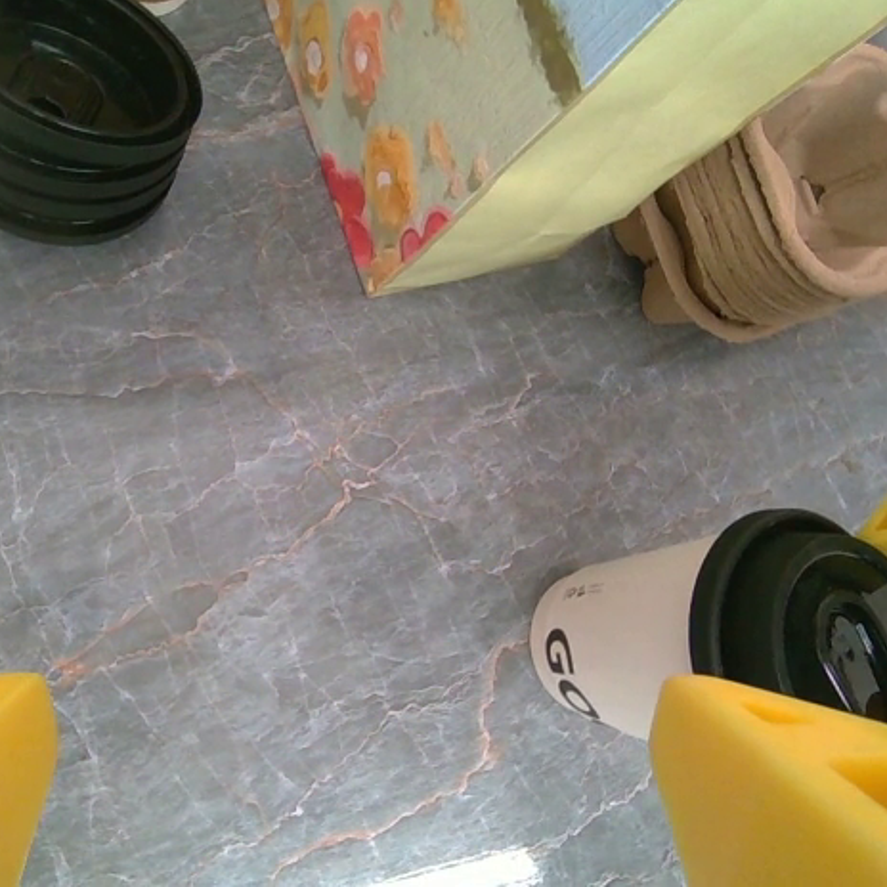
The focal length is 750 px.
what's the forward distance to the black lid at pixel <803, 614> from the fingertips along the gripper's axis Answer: 10.0 cm
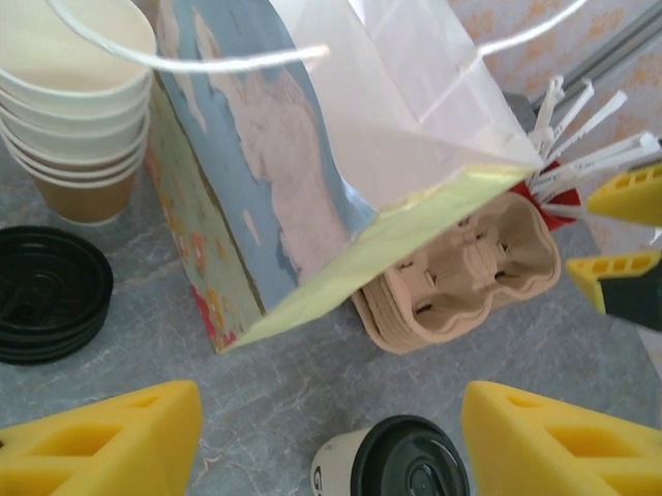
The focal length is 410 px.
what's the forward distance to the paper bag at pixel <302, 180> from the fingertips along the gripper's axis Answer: 9.5 cm
